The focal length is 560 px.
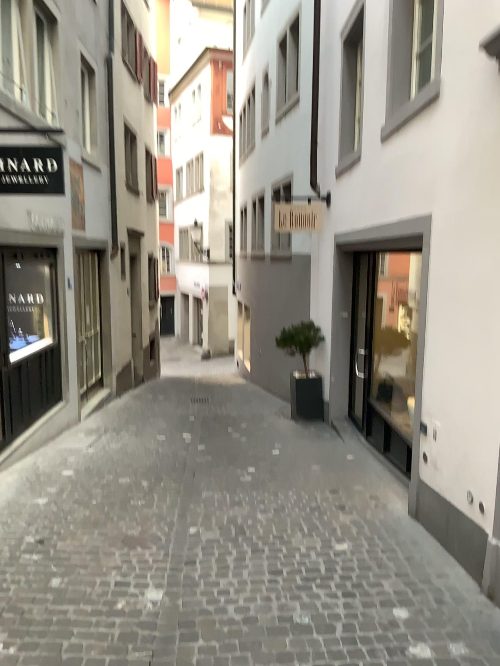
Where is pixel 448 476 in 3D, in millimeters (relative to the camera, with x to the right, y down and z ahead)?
(1267, 935, 3586)

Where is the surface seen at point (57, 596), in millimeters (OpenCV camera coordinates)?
(-1047, 1432, 3010)

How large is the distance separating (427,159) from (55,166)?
2.88 metres

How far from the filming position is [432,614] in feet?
9.30

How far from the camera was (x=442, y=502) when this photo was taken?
362 centimetres

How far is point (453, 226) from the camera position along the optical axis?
11.3 feet

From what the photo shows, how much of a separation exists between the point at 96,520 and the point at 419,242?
10.3ft

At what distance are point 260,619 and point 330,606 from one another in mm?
388

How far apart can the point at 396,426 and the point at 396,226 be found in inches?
66.4

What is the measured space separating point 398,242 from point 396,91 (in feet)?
4.05

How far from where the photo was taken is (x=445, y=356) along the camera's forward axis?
3.64m

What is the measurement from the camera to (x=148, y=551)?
3.62 meters

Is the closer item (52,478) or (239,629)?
(239,629)

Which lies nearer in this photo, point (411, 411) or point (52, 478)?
point (411, 411)

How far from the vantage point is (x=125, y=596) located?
3.05 meters

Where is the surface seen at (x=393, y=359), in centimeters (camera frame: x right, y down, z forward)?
(121, 24, 474)

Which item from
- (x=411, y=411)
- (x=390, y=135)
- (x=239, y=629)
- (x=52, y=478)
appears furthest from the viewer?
(x=52, y=478)

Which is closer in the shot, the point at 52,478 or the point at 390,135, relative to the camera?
the point at 390,135

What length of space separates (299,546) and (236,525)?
56 centimetres

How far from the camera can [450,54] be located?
3.49m

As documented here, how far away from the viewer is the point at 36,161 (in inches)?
175

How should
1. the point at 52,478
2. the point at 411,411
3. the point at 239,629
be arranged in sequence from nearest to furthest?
the point at 239,629 < the point at 411,411 < the point at 52,478

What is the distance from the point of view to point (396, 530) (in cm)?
387
